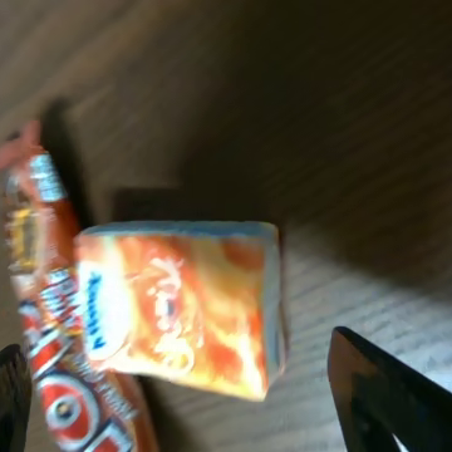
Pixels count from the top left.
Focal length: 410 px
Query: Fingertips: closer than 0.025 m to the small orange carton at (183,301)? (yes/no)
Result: no
